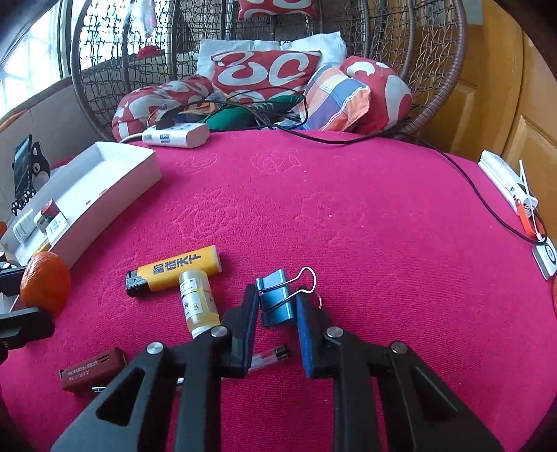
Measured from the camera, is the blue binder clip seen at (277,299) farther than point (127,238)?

No

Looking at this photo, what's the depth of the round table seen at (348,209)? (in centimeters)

Roughly 19.3 cm

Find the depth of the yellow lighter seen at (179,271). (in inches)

Roughly 5.5 in

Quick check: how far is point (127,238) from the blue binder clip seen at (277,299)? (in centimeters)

Roughly 16.6 cm

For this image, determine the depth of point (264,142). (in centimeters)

Roughly 29.0 cm

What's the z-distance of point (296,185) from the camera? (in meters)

Roughly 0.219 m

